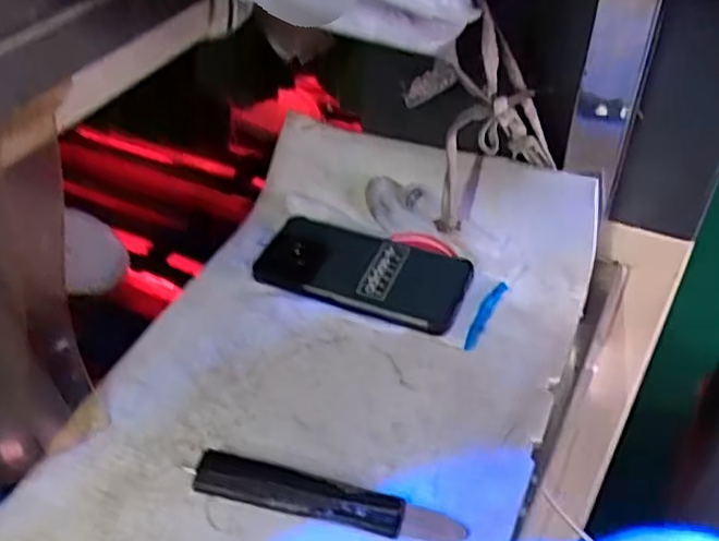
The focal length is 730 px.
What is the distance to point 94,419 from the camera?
1.627ft

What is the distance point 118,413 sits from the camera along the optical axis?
49.8cm

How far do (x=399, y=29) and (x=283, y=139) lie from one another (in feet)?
1.022

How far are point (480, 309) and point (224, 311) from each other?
197 millimetres

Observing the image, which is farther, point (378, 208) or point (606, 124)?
point (606, 124)

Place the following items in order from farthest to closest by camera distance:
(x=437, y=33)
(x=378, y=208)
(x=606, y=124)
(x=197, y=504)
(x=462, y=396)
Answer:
(x=606, y=124)
(x=378, y=208)
(x=462, y=396)
(x=197, y=504)
(x=437, y=33)

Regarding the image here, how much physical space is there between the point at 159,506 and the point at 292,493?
82 millimetres

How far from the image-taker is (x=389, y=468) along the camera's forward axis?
1.553 ft

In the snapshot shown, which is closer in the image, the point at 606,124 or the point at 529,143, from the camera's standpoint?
the point at 529,143

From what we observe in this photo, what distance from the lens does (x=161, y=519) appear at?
441 millimetres

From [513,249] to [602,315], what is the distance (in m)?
0.113

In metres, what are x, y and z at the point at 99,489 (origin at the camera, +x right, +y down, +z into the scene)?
(-0.162, 0.137, 0.457)

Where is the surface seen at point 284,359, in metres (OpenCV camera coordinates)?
(-0.055, 0.065, 0.535)

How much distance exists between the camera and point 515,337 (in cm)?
55.6

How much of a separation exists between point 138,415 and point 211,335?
0.079 metres

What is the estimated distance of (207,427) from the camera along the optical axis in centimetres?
49.4

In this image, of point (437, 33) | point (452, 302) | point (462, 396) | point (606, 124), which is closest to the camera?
point (437, 33)

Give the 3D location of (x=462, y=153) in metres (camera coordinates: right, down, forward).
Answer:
(0.088, -0.100, 0.628)

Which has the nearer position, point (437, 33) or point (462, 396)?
point (437, 33)

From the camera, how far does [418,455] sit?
479mm

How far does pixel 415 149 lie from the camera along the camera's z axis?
639 millimetres

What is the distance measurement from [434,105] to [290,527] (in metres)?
0.354

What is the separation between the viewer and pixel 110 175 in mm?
745
